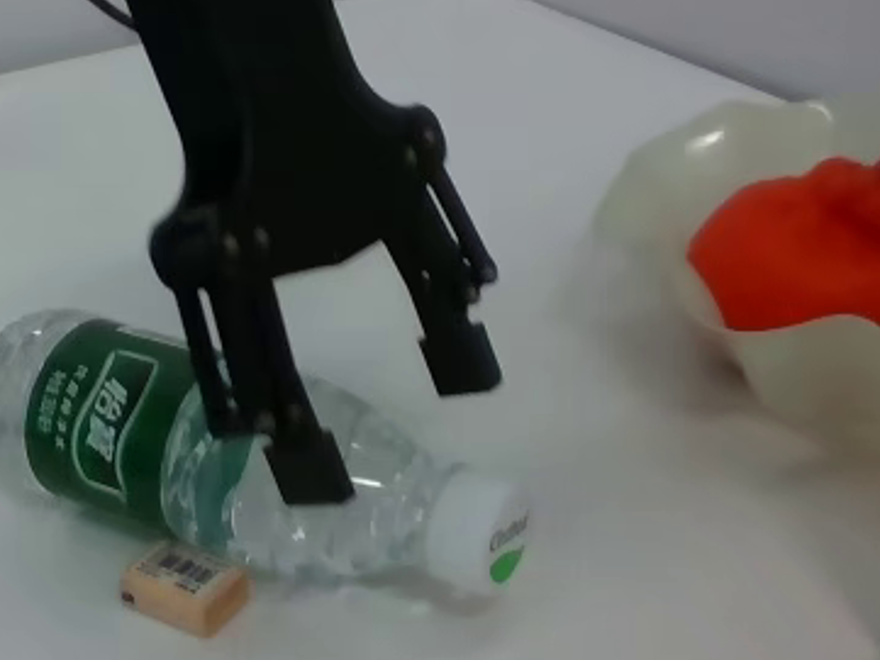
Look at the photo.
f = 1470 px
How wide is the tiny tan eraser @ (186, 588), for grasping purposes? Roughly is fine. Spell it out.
twenty-three millimetres
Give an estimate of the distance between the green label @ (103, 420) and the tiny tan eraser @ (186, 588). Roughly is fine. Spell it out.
fifty-six millimetres
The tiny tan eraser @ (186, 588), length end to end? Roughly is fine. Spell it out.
thirty-four millimetres
